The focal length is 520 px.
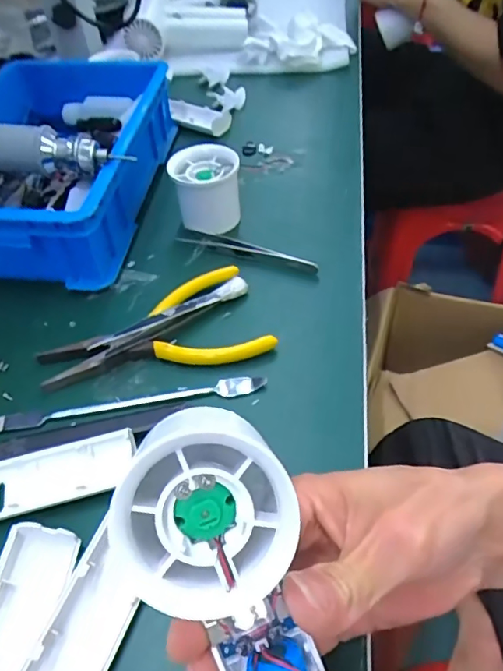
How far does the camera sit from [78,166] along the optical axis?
0.384 meters

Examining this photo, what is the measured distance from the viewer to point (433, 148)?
811 millimetres

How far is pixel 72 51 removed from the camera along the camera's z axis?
0.589 metres

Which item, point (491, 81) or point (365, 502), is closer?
point (365, 502)

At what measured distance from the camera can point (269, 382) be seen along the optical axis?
0.335 m

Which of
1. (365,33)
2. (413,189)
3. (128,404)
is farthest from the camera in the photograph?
(413,189)

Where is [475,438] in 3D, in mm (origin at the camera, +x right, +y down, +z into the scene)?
(267, 123, 629)

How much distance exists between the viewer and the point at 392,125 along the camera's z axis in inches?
31.41

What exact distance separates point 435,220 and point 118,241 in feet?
2.459

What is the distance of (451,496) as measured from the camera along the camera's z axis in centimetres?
21.9

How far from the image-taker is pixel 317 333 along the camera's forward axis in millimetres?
362

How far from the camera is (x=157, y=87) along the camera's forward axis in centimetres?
48.7

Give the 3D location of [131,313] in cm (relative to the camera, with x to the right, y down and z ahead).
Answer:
(-8.6, -1.6, 37.5)

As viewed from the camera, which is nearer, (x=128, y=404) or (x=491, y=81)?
(x=128, y=404)

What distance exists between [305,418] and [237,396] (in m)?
0.045

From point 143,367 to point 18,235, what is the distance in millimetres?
128

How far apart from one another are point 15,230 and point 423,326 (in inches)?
32.01

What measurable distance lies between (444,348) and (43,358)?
84.8cm

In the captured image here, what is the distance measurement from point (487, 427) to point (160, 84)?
2.141 feet

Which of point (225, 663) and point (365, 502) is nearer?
point (225, 663)

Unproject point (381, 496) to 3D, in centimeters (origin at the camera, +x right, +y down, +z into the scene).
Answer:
(5.3, 6.6, 21.6)

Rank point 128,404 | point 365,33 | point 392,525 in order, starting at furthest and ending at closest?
1. point 365,33
2. point 128,404
3. point 392,525

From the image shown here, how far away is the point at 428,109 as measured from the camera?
0.761 meters
